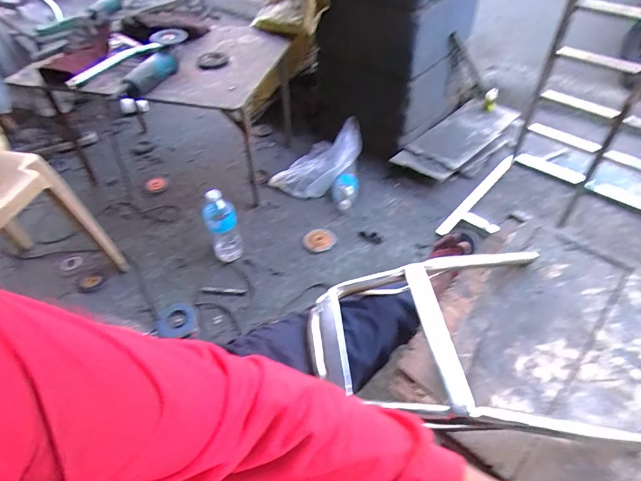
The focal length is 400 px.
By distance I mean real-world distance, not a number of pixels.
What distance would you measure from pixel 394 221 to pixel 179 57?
84.9 cm

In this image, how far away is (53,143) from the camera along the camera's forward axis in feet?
5.550

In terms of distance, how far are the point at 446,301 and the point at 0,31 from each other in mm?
2534

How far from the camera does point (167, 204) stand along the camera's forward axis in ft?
4.700

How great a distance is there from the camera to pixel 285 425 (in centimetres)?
28.5

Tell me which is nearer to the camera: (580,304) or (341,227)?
(580,304)

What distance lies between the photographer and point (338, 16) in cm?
131.6

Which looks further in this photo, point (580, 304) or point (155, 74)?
point (155, 74)

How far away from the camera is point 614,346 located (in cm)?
55.9

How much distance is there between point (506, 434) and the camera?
48.3 centimetres

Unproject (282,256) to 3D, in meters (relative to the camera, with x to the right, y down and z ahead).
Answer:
(-0.117, 0.050, 1.226)

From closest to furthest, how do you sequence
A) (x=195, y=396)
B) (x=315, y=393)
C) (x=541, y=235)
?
(x=195, y=396) → (x=315, y=393) → (x=541, y=235)

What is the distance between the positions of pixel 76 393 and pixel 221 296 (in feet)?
3.233

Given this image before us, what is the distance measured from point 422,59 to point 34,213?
1.416 meters

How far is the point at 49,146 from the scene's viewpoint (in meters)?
1.686

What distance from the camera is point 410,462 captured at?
0.304m

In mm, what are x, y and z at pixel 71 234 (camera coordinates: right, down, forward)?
(-835, -21, 1327)

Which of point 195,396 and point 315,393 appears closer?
point 195,396

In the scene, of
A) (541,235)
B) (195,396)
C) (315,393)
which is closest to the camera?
(195,396)

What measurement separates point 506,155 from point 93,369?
1.469 meters

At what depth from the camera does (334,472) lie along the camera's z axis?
0.960 feet

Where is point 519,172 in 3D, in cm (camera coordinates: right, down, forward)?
(68.3, -23.5, 135.6)

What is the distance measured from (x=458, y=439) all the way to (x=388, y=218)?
896 millimetres
